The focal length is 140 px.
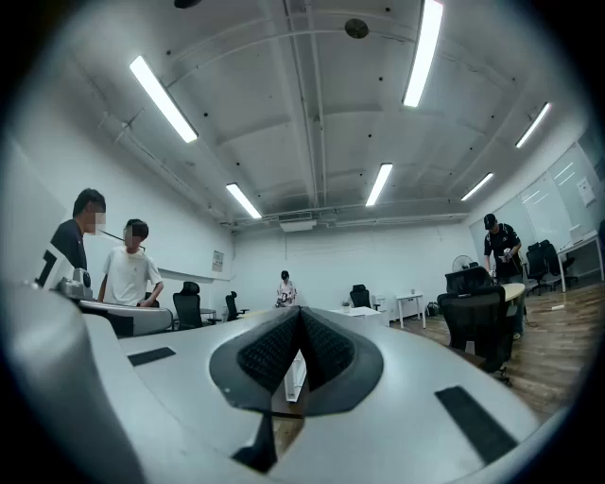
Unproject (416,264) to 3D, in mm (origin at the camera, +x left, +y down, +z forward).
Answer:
(-3410, 726, 3540)

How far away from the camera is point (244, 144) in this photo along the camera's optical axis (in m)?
2.212

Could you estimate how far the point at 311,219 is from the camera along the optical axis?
382.3 centimetres

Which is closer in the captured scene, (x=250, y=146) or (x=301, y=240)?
(x=250, y=146)

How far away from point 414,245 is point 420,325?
2.326 metres

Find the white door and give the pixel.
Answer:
(295, 373)

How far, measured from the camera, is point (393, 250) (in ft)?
12.538

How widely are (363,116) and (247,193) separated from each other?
292.4cm

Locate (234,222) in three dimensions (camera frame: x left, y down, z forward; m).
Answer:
(1.906, -0.492, 3.854)

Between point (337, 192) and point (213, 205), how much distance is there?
10.934 ft

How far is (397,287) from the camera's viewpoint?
3481 millimetres

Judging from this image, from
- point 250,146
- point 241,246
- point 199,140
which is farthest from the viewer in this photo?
point 241,246

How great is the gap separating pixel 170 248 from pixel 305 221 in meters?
3.291

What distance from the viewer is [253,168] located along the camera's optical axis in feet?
9.142

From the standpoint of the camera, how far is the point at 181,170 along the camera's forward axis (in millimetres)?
2172

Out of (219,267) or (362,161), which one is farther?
(219,267)

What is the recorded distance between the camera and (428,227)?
12.382 feet

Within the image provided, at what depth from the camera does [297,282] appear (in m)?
4.086
